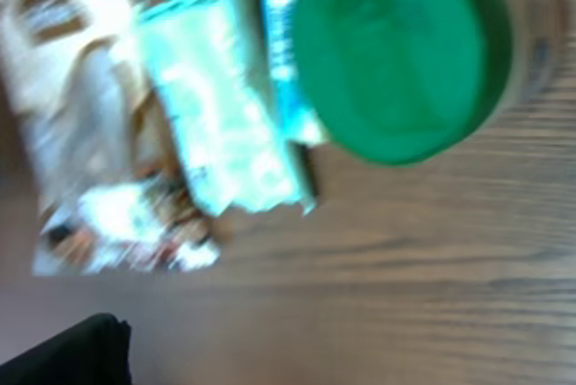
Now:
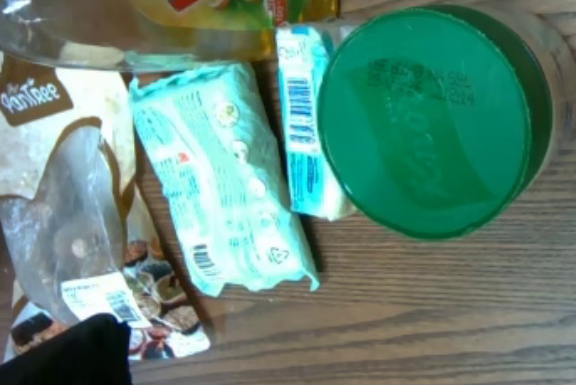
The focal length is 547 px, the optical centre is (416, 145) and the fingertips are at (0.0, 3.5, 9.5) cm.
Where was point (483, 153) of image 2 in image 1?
[437, 82]
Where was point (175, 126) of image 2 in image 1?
[178, 50]
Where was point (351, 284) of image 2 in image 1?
[343, 210]
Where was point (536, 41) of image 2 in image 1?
out of view
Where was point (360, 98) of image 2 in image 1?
[325, 25]
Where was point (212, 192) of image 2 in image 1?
[213, 115]
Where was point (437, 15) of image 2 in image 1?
out of view
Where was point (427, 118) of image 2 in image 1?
[387, 47]
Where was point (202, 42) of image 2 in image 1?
out of view
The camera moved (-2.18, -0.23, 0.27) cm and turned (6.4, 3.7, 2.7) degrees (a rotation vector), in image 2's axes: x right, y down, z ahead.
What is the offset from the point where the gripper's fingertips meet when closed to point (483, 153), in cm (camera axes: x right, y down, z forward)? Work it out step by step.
In image 1: (437, 82)
Lens distortion: small
Corrected for the turn = (437, 82) rotated by (-6.4, -3.7, -2.7) degrees = (400, 143)
Disparity in x = 400 − 483 = -83 px
Pixels from centre = 400 − 416 = -16 px
Depth = (focal length × move right − pixels from centre × move ahead) / disparity = (547 × (-2.18) − (-16) × 0.27) / (-83) = (-1192.46 − (-4.32)) / (-83) = -1188.14 / (-83) = 14.3 cm
Right of the camera = (x − centre x) × depth / focal length = (483 − 416) × 14.3 / 547 = 1.8 cm
Down from the camera = (y − centre y) × depth / focal length = (153 − 145) × 14.3 / 547 = 0.2 cm
From the fingertips = (right, down, depth) − fingertips = (1.8, 0.2, 14.3) − (0.0, 3.5, 9.5) = (1.8, -3.3, 4.8) cm
Between the fingers? no
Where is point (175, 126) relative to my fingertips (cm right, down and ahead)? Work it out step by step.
In image 1: (178, 50)
Lens distortion: small
Corrected for the turn = (178, 50) rotated by (-6.4, -3.7, -2.7) degrees = (135, 122)
Disparity in x = 135 − 175 = -40 px
Pixels from centre = 135 − 416 = -281 px
Depth = (focal length × move right − pixels from centre × move ahead) / disparity = (547 × (-2.18) − (-281) × 0.27) / (-40) = (-1192.46 − (-75.87)) / (-40) = -1116.59 / (-40) = 27.9 cm
Right of the camera = (x − centre x) × depth / focal length = (175 − 416) × 27.9 / 547 = -12.3 cm
Down from the camera = (y − centre y) × depth / focal length = (126 − 145) × 27.9 / 547 = -1.0 cm
From the fingertips = (right, down, depth) − fingertips = (-12.3, -1.0, 27.9) − (0.0, 3.5, 9.5) = (-12.3, -4.5, 18.4) cm
Between the fingers? no
